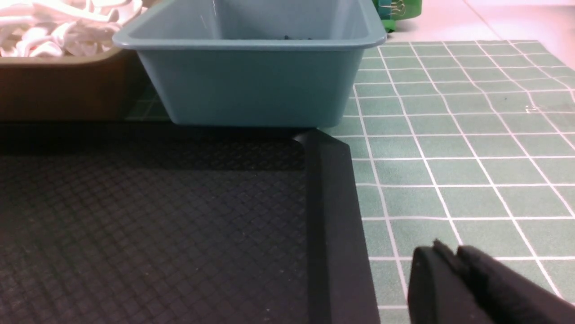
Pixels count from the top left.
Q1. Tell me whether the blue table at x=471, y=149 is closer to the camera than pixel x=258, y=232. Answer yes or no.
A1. no

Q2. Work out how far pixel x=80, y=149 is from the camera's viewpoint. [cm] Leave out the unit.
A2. 40.2

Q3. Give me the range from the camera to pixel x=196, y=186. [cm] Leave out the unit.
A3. 35.6

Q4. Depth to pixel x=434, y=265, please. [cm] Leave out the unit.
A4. 9.7

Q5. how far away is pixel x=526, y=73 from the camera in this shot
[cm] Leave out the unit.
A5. 53.3

